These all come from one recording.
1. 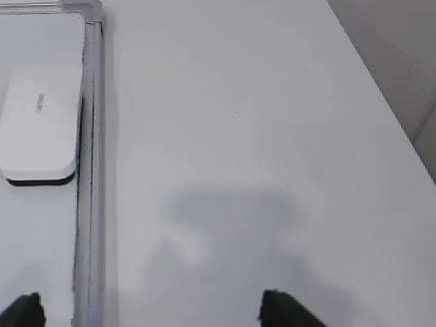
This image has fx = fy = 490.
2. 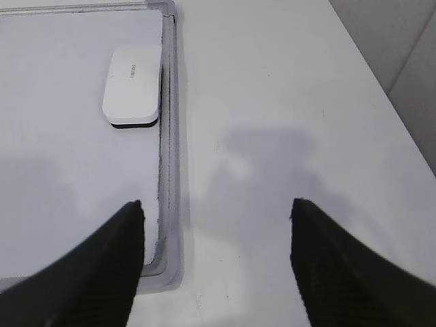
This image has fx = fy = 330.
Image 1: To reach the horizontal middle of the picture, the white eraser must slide right.
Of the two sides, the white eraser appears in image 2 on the left.
